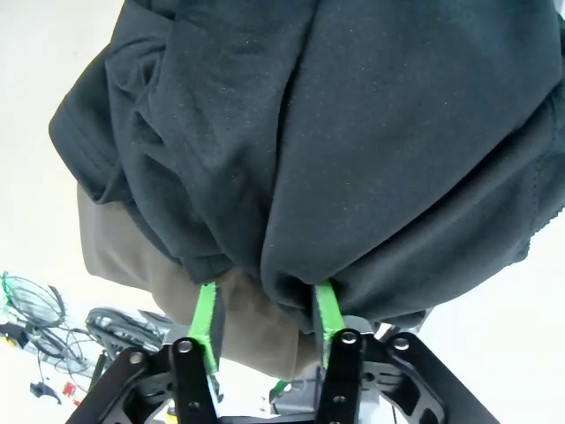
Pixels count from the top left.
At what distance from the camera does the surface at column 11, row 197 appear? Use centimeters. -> Roughly 36.4 centimeters
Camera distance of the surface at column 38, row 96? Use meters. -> Roughly 0.286 meters
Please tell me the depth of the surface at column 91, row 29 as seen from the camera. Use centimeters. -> Roughly 25.1 centimeters
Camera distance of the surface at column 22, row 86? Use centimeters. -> Roughly 27.5 centimeters
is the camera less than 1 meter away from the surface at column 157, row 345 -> Yes
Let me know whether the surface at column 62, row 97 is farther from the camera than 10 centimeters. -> Yes
